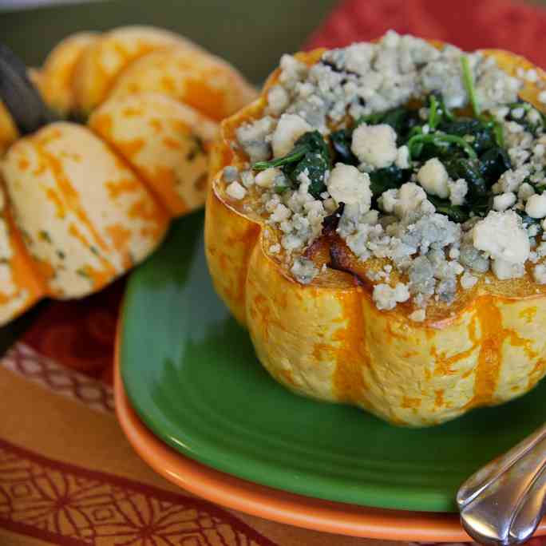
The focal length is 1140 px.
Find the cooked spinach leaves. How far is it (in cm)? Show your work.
Pixel: (423, 143)
Edges: (253, 167), (543, 121)
Size in pixels = sqrt((543 - 253)**2 + (167 - 121)**2) = 294 px
Physical size ~ 8.3 cm
Distance from the camera = focal length * physical size / size in pixels = 1140 * 8.3 / 294 = 32.2 cm
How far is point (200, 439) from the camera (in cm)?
32.2
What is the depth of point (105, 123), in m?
0.392
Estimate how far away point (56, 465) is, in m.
0.343
